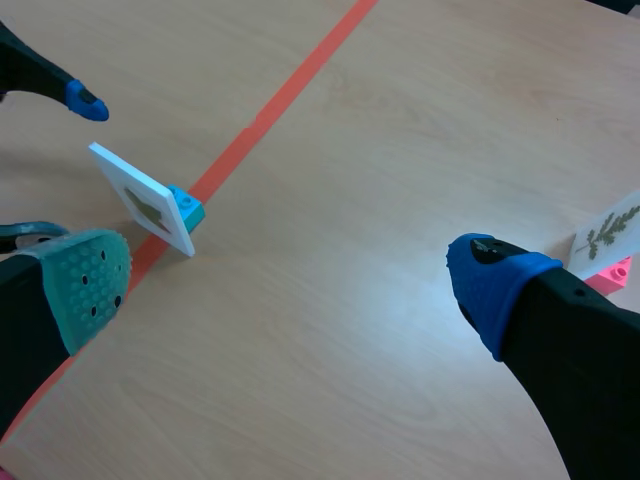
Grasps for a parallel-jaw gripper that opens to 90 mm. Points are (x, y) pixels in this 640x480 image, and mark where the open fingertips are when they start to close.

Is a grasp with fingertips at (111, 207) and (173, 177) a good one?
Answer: Yes

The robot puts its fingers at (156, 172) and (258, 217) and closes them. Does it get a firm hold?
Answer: No

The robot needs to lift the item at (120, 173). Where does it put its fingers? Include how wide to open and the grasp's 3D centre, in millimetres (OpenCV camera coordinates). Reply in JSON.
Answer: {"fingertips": [[119, 216], [161, 169]], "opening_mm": 44, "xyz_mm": [-127, -31, 266]}

